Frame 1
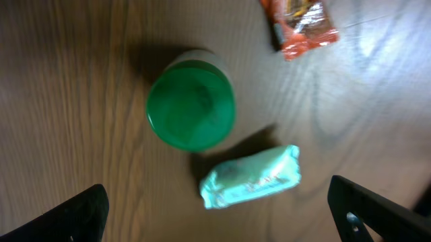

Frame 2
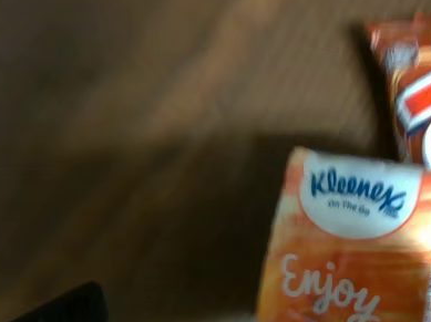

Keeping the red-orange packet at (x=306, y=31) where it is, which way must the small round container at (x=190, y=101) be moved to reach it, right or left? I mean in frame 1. Right.
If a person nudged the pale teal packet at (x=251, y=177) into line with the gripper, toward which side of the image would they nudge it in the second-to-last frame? Left.
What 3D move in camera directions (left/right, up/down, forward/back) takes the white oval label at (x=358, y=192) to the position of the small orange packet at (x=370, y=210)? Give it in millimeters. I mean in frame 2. Right 3 mm, down 5 mm, back 2 mm.
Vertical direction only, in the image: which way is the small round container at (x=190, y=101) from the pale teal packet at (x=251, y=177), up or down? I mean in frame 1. Up.
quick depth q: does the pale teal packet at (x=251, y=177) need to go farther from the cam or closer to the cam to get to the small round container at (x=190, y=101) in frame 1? Closer.
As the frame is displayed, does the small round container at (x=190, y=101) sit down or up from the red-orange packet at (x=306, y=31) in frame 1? Down.
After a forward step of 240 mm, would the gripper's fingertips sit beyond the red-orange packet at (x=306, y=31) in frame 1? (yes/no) Yes.
